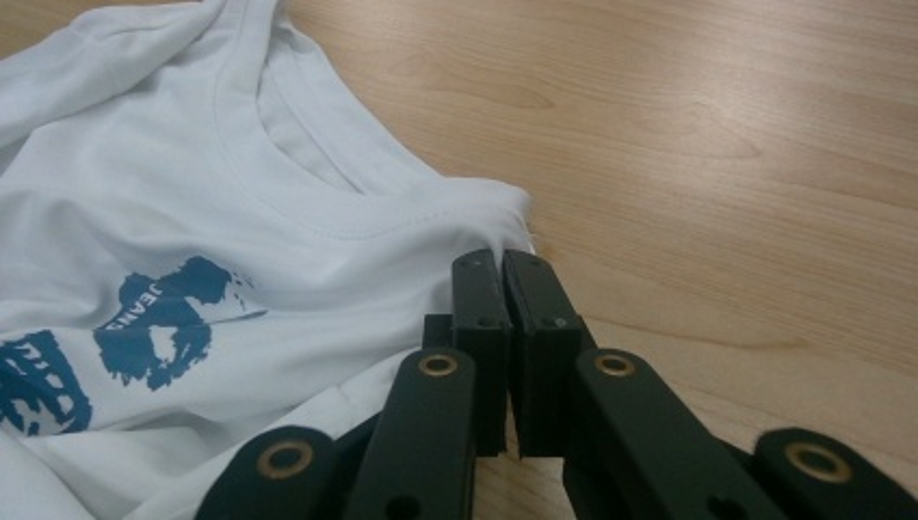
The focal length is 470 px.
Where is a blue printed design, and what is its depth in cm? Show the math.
Position in the image: (46, 406)
Opposite edges: (46, 330), (46, 432)
Span in pixels = 432 − 330 = 102 px
Real span ≈ 2.2 cm
Distance = focal length × real span / span in pixels = 470 × 2.2 / 102 = 10.1 cm
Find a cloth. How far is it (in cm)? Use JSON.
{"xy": [234, 235], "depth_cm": 12.7}
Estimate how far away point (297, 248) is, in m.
0.120
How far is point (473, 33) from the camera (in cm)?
19.1
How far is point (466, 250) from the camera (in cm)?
11.3
